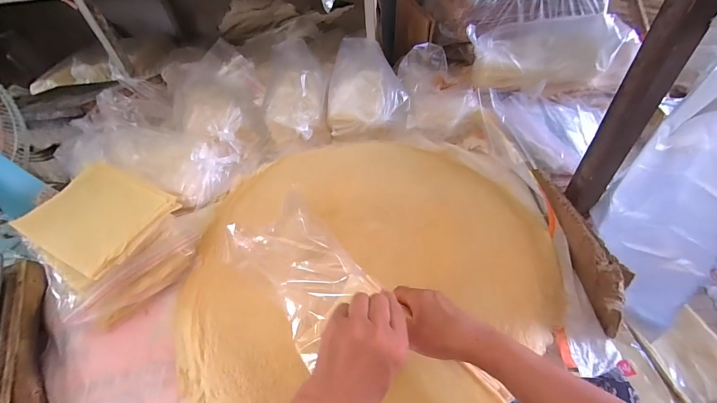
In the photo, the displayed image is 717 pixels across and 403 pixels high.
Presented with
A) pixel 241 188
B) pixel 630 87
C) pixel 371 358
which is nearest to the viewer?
pixel 371 358

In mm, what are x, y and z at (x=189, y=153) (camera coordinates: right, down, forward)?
(-355, -100, 654)

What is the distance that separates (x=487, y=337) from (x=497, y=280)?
166mm

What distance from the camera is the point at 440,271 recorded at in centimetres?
47.4

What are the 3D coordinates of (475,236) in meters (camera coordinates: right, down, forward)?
(0.185, 0.054, 0.492)

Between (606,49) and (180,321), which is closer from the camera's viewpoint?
(180,321)

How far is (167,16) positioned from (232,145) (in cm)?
85.1

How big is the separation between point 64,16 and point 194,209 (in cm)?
117.1

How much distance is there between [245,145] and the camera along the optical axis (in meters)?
0.750

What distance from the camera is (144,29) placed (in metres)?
1.157

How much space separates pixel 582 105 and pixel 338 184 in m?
0.624

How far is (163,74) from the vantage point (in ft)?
3.109

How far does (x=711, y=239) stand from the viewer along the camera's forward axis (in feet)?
1.271

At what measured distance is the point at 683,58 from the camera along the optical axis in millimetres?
362

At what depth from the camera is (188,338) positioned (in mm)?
439

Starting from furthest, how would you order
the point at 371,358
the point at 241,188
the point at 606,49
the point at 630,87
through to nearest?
the point at 606,49 > the point at 241,188 > the point at 630,87 > the point at 371,358

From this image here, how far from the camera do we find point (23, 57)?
112.6cm

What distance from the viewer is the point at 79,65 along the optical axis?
1055 millimetres

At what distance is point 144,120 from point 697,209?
40.21 inches

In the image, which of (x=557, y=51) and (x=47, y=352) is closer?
(x=47, y=352)

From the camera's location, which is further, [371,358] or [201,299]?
[201,299]

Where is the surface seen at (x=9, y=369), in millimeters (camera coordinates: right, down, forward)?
(-470, 226, 420)

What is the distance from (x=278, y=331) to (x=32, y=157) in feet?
2.676
